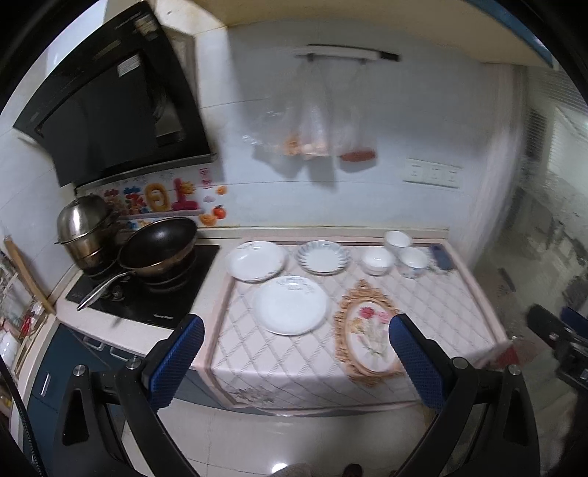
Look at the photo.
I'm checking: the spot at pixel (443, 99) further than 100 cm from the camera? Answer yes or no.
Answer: no
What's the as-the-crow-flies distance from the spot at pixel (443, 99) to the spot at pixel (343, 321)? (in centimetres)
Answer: They're about 80.2 cm apart.
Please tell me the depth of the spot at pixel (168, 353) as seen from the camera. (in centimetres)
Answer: About 7.8 cm from the camera.
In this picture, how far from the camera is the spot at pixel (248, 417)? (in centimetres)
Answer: 93.7 cm from the camera.
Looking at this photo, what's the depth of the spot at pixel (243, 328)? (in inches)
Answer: It's roughly 22.0 in from the lens.
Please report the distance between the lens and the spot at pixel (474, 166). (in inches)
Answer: I'd say 25.3 in.
